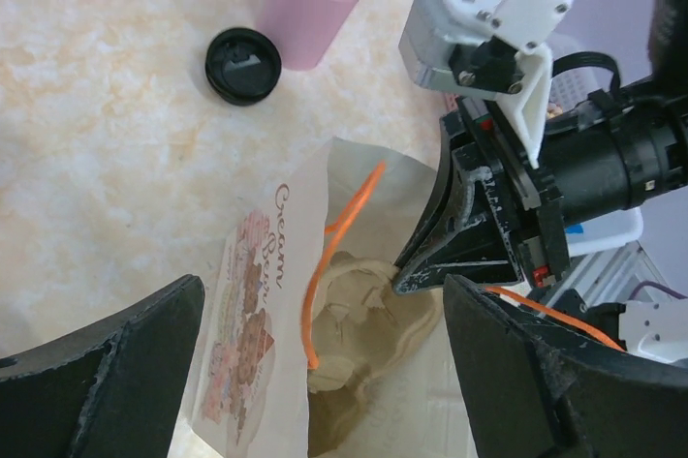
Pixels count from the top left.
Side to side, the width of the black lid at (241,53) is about 91 millimetres.
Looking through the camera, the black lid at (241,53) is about 532 millimetres away.
